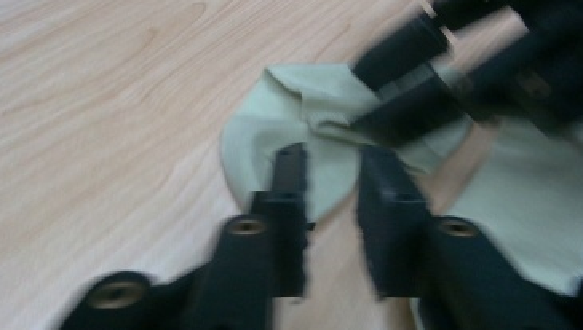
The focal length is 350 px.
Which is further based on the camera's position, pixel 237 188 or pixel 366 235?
pixel 237 188

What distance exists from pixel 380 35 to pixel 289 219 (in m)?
0.194

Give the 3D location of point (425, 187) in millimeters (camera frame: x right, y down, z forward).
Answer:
(66, 11, 168)

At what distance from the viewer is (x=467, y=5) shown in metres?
0.145

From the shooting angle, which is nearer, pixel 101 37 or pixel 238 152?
pixel 238 152

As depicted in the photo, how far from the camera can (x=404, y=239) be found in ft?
0.255

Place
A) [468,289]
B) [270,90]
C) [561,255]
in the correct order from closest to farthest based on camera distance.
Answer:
[468,289] < [561,255] < [270,90]

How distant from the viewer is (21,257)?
14.6cm

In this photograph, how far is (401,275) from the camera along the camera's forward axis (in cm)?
8.0

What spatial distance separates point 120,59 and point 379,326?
20.6 cm

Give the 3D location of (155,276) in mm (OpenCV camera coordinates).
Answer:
(-55, 45, 142)

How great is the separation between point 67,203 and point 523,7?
0.214m

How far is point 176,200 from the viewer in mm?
162

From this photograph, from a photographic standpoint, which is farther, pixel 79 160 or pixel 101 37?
pixel 101 37

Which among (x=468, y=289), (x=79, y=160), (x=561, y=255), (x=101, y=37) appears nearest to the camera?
(x=468, y=289)

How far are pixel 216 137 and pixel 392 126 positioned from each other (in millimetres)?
89

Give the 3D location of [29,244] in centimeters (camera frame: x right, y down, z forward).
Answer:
(-11.1, 3.4, 14.9)

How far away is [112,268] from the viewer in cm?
14.4

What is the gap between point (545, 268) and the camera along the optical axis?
0.479ft

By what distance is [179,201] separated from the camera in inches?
6.35

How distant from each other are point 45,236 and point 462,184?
0.632ft

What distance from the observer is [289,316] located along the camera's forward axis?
0.135 m
